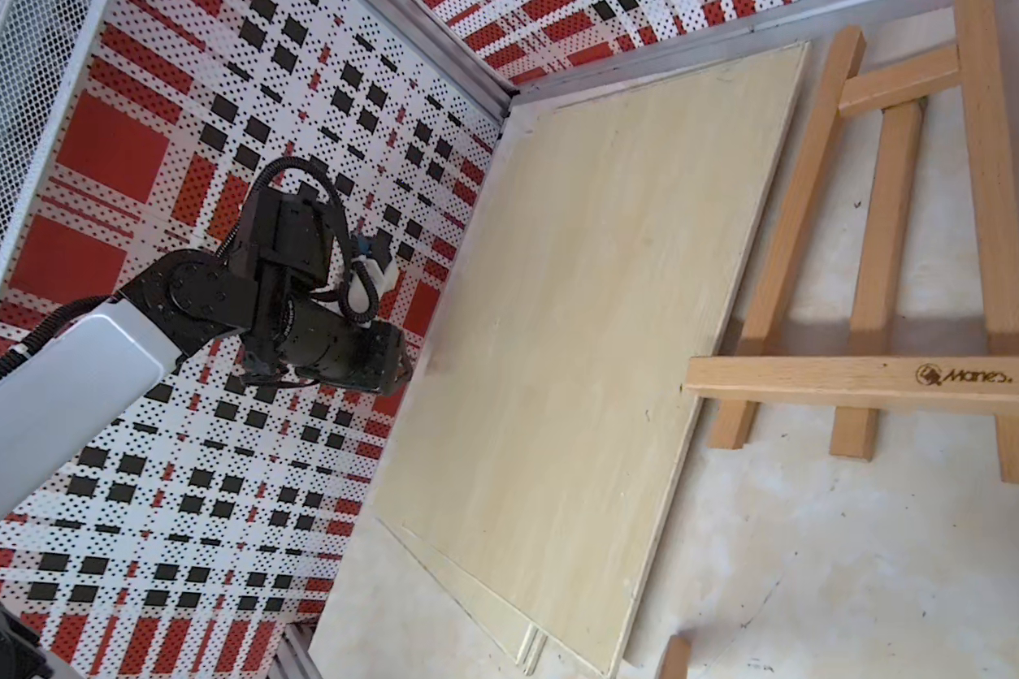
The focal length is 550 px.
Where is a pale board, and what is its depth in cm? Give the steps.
Position in the image: (543, 426)
Edges: (491, 590), (652, 83)
Size in pixels = √((652 - 491)² + (590 - 83)²) = 532 px
Real size ≈ 45.2 cm
Depth = focal length · real size / size in pixels = 550 · 45.2 / 532 = 46.7 cm
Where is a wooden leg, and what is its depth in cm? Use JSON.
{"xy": [1003, 264], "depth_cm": 28.0}
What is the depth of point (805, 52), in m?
0.404
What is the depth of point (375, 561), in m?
0.647
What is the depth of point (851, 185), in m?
0.372
